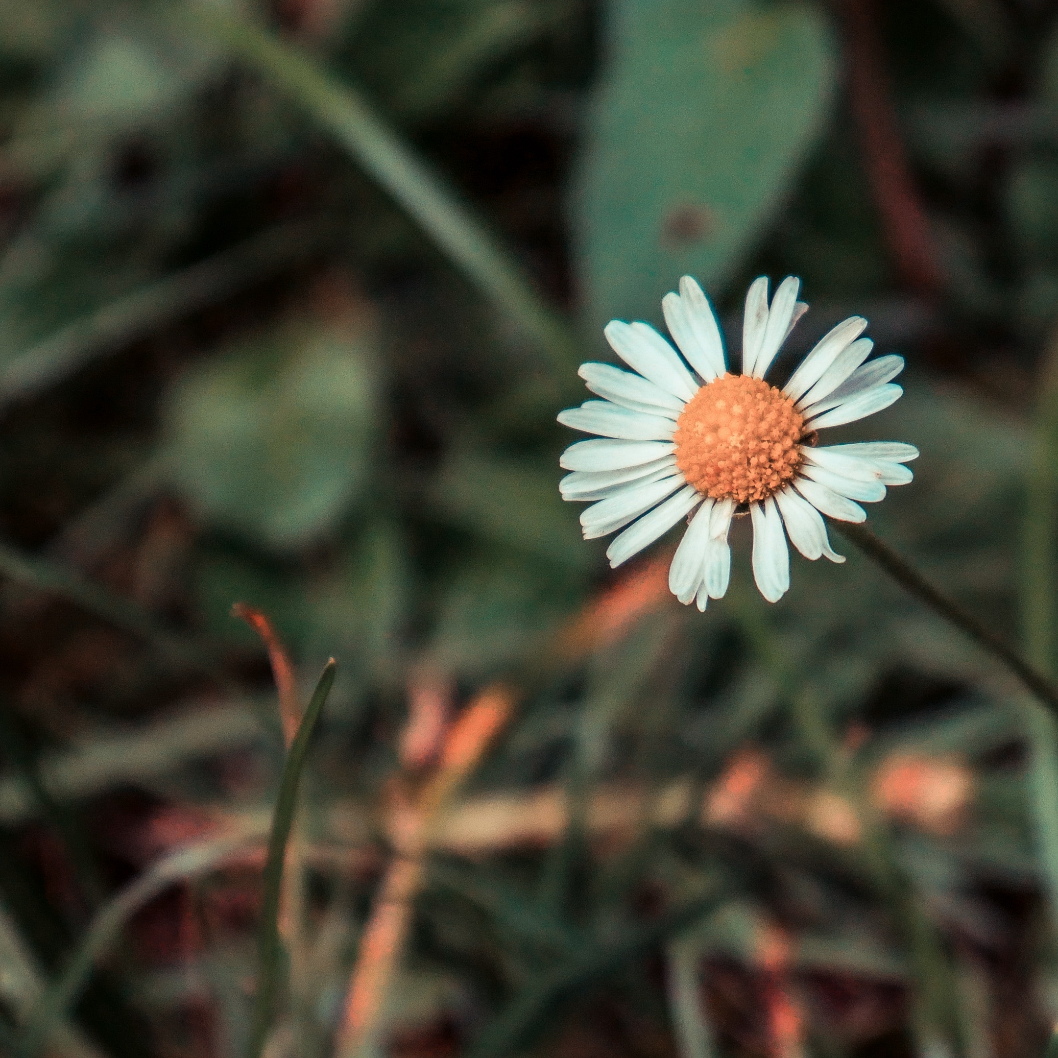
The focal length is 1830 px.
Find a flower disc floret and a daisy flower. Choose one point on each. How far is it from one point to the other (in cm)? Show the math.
Flower disc floret: pixel (739, 439), depth ≈ 9.8 cm
Daisy flower: pixel (730, 441), depth ≈ 9.8 cm
Offset across the image ≈ 0.1 cm
Depth offset = 9.8 - 9.8 = 0.0 cm
Total distance = √(offset across the image² + depth offset²) = √(0.1² + 0.0²) = 0.1 cm
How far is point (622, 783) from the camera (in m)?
0.16
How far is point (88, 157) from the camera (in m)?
0.19
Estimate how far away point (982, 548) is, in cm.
16.7
